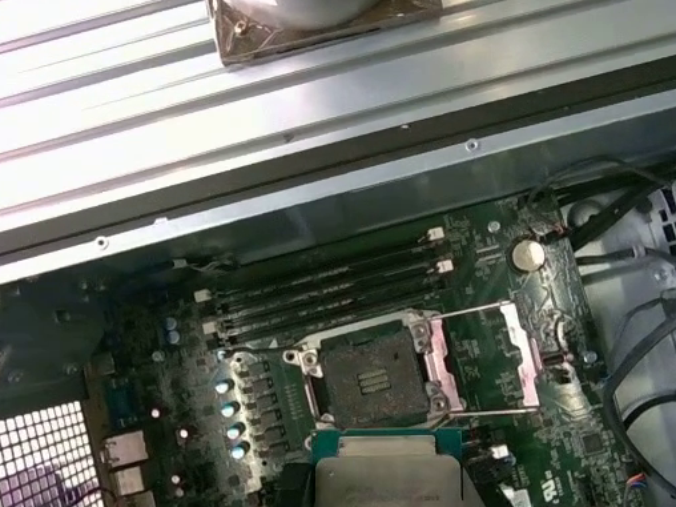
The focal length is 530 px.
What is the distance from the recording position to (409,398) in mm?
320

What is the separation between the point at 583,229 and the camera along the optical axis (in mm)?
340

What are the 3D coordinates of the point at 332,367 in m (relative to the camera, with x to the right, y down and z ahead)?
(-0.004, 0.071, 0.326)

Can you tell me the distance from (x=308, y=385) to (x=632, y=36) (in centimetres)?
32.0

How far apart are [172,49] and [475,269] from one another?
0.264 m

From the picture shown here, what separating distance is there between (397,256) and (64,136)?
25.0 centimetres

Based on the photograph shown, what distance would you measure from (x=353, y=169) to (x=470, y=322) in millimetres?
173

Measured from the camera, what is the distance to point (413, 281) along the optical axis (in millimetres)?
331

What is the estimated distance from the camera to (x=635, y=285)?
0.339 m

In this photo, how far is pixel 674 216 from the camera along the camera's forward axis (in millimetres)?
319

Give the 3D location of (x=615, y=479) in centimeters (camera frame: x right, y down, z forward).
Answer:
(17.1, 13.9, 31.1)

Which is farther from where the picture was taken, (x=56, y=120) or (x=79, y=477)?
(x=56, y=120)

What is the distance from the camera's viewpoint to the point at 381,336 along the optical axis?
32.7 centimetres

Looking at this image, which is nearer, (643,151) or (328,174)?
(328,174)

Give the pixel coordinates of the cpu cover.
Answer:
(519,355)

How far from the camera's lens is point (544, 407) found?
319 millimetres

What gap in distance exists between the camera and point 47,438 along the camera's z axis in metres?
0.261

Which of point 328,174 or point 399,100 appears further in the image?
point 399,100
